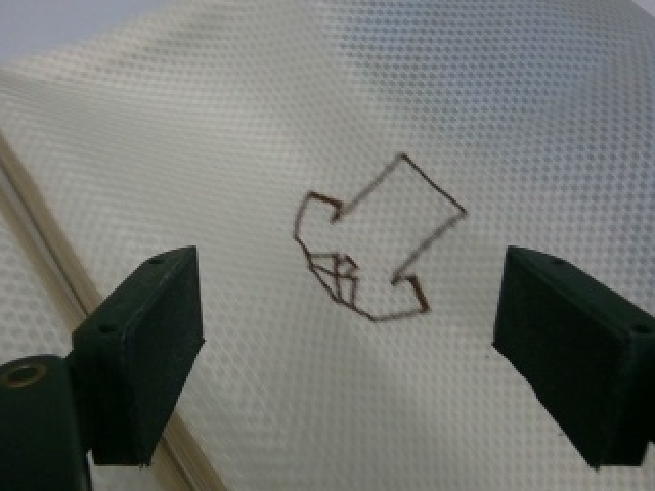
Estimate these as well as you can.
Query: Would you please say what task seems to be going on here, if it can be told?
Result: Unclear; perhaps inspecting a surface
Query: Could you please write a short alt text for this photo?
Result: A dark outline drawing on a pale, textured surface, seen between two black gripper fingers.
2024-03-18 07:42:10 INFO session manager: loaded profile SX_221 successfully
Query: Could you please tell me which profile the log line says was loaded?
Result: Profile SX_221
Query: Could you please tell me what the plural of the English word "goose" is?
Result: The plural of "goose" is "geese".
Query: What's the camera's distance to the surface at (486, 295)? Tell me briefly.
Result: 17.0cm, roughly.
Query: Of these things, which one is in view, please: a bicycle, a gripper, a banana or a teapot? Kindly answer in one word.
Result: Gripper
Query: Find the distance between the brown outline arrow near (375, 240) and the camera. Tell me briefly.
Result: Close to 17.2cm.
